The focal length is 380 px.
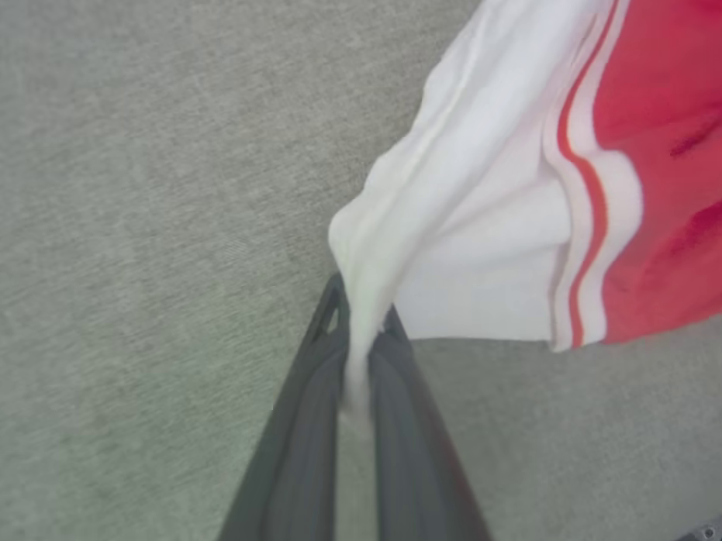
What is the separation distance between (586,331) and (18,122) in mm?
199

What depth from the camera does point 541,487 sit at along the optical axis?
0.127 metres

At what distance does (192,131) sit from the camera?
12.1 cm

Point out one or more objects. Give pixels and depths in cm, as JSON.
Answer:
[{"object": "garment", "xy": [689, 167], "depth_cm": 10.9}]

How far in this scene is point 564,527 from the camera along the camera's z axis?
5.04 inches

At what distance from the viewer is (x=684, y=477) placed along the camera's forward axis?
12.7 cm

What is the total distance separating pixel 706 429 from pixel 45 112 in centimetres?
25.2

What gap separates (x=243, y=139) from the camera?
12.1 centimetres

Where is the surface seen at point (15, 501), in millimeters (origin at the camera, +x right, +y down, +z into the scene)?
(-113, 75, 121)

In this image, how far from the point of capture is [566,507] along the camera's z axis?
127 mm

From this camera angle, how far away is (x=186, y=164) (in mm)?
121

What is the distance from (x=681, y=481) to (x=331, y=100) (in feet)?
0.584

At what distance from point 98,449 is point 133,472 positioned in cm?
1.3

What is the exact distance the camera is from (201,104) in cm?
12.2

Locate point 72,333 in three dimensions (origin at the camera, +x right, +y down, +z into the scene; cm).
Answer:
(-9.1, 2.0, 12.0)
